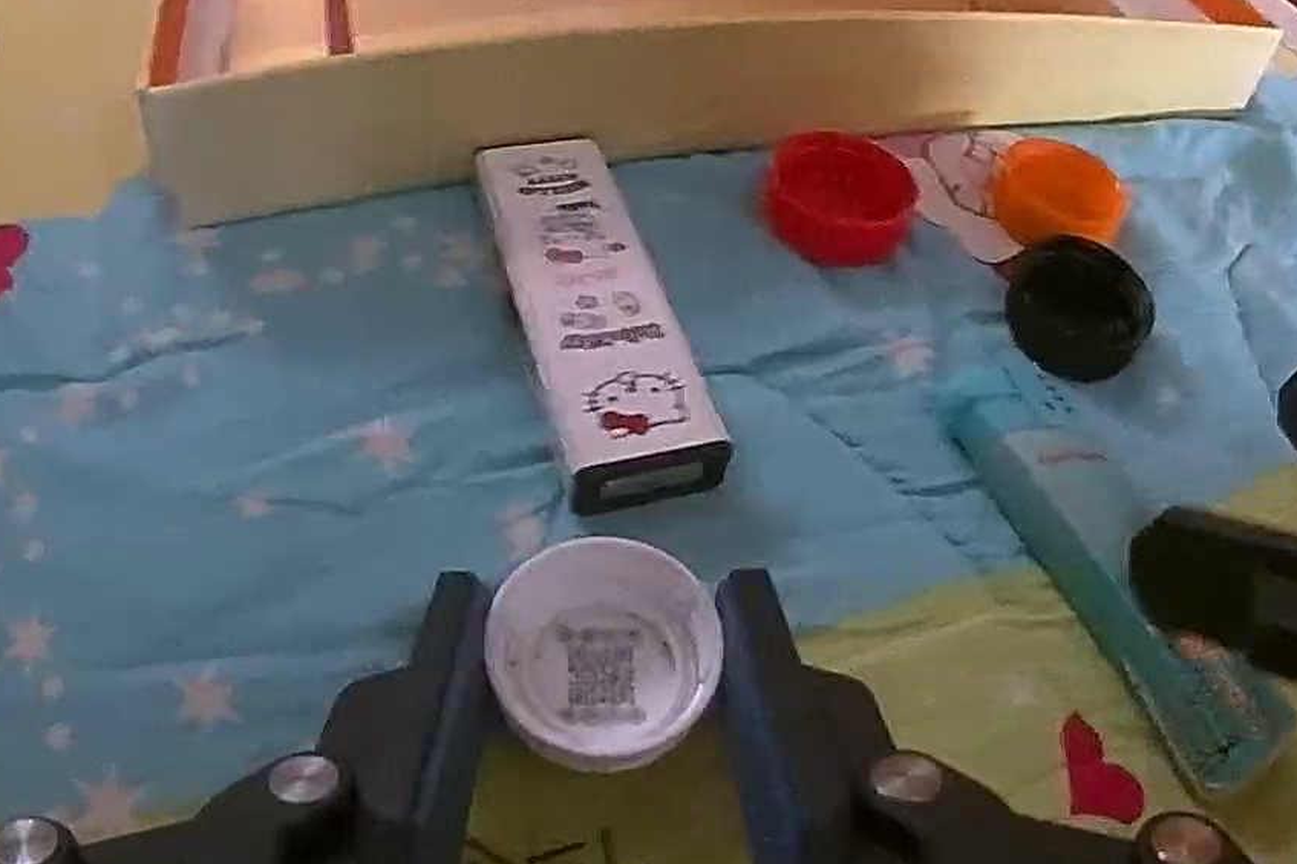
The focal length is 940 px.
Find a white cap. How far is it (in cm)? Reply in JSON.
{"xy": [604, 674], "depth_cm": 11.6}
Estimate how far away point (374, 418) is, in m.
0.148
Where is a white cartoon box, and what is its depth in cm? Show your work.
Pixel: (604, 330)
Edges: (526, 341), (668, 299)
Span in the image = √((668 - 526)² + (341 - 299)²) = 148 px
True span ≈ 2.5 cm
Distance from the camera = focal length · true span / span in the image = 940 · 2.5 / 148 = 15.9 cm
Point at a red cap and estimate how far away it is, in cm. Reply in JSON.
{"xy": [841, 199], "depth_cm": 18.6}
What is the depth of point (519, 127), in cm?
18.0
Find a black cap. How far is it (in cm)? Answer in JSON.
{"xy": [1078, 307], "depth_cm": 16.4}
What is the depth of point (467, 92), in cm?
17.0
